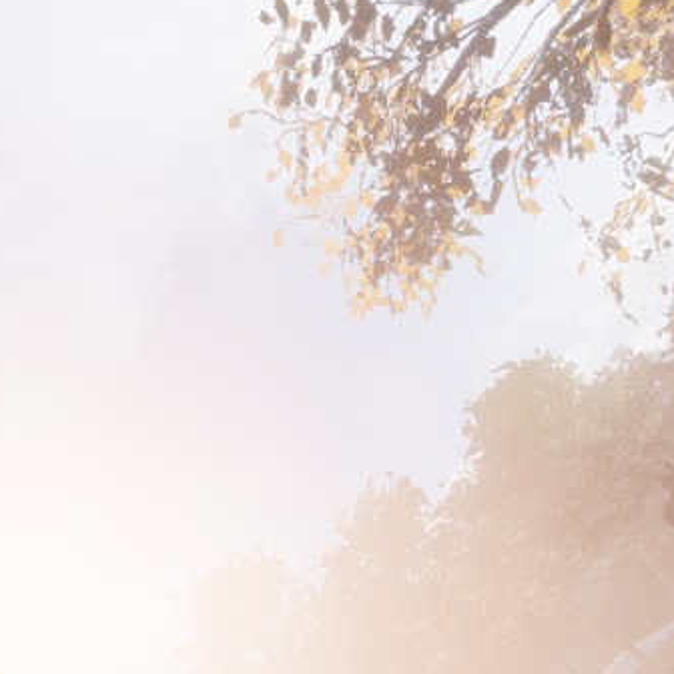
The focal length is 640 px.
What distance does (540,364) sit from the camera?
57.5 m

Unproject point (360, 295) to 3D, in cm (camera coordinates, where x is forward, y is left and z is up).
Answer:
(2728, -93, 143)

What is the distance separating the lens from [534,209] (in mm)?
28200

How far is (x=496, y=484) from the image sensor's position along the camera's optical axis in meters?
76.9

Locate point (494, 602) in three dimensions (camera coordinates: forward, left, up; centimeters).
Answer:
(6569, -1697, -2895)

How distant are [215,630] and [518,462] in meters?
37.7

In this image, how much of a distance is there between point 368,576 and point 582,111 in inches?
2298

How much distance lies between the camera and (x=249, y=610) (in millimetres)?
65621

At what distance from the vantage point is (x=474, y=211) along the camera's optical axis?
29.1 meters

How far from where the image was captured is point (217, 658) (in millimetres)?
66012

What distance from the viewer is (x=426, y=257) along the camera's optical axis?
91.1 feet

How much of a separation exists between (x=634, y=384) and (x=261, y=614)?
44604 millimetres

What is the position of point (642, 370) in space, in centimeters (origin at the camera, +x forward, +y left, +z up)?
(5580, -2619, -335)

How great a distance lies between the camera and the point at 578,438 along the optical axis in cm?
5956

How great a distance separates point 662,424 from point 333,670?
39651mm

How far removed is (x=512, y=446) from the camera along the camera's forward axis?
57836 mm
